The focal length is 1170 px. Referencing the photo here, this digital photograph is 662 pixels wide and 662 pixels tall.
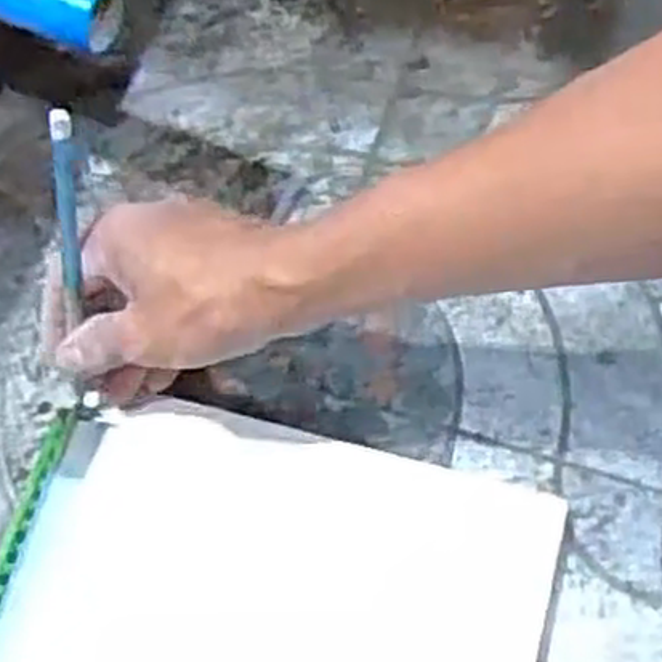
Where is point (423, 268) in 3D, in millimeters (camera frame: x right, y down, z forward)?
(35, -24, 437)

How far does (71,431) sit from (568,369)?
25.3 cm

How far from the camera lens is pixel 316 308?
47.4 centimetres

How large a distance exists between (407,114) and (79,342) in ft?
0.82

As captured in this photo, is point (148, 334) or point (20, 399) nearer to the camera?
point (148, 334)

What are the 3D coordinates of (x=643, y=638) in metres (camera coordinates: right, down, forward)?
(0.146, 0.143, 0.546)

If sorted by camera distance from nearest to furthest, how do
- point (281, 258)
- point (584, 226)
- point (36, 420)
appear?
point (584, 226)
point (281, 258)
point (36, 420)

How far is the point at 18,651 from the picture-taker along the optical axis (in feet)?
1.74

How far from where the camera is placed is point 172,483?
568 millimetres

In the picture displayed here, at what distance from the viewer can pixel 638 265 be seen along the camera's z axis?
404 mm

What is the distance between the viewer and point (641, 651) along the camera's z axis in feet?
1.78

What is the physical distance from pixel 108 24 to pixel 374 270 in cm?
17.6

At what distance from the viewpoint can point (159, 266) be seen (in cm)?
48.5

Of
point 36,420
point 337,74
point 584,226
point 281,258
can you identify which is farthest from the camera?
point 337,74

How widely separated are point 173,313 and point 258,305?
0.04 meters

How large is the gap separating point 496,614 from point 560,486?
7.1 centimetres

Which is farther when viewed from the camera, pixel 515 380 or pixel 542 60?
pixel 542 60

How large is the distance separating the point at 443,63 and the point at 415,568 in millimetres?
303

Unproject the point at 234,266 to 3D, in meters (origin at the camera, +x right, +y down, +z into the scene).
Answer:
(-0.038, -0.026, 0.471)

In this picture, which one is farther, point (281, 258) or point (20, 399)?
point (20, 399)

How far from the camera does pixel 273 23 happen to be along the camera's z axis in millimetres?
709

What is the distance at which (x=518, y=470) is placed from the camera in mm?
583

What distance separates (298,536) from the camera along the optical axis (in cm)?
57.0
